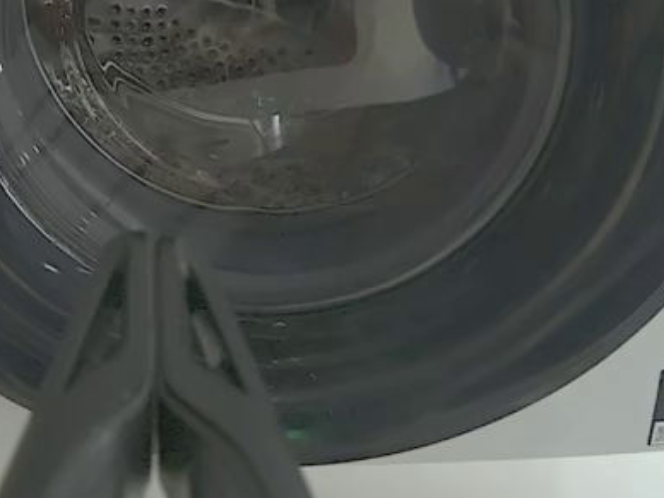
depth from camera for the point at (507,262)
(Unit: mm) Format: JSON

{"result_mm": 439}

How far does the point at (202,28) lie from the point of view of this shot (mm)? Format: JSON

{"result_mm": 413}

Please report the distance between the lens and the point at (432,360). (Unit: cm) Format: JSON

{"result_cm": 46.2}

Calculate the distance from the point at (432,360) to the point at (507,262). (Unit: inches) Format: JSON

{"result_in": 2.6}

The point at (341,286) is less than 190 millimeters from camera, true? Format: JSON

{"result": false}

